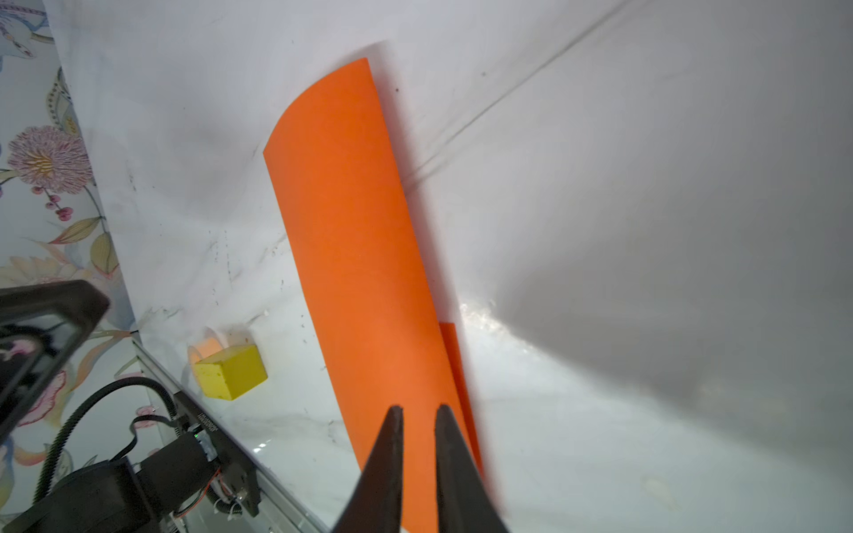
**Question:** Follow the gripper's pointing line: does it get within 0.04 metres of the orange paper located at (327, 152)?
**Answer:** no

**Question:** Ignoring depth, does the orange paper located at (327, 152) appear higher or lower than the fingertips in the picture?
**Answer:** higher

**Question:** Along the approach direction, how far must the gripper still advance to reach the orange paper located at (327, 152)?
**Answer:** about 6.6 centimetres

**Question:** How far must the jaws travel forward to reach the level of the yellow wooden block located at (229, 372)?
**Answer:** about 10.4 centimetres

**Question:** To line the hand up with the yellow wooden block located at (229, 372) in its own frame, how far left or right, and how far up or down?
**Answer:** left 13.9 centimetres; down 9.2 centimetres

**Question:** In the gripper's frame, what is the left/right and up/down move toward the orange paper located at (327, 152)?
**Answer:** left 3.4 centimetres; up 6.7 centimetres

